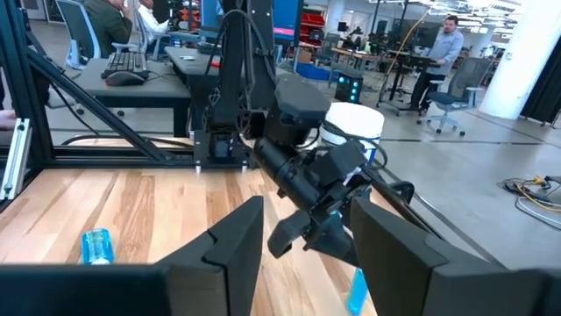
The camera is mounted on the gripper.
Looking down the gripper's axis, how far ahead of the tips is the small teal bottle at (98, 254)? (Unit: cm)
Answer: 21.8
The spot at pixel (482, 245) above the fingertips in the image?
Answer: no
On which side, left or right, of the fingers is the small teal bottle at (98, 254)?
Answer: left
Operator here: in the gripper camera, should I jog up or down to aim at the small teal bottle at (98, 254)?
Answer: down
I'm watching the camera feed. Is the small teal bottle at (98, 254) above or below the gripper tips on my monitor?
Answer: below
